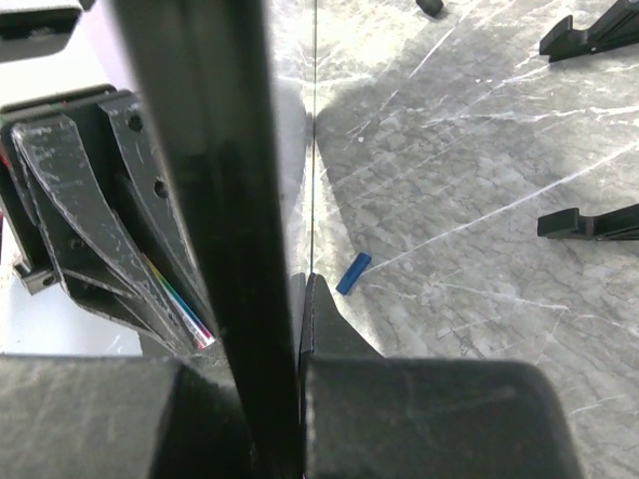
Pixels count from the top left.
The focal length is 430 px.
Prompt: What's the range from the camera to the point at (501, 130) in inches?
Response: It's roughly 13.4 inches from the lens.

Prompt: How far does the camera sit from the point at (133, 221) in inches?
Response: It's roughly 8.1 inches from the lens.

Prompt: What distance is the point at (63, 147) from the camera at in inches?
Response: It's roughly 6.6 inches from the lens.

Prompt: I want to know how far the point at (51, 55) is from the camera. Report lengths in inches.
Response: Roughly 6.8 inches from the viewpoint.

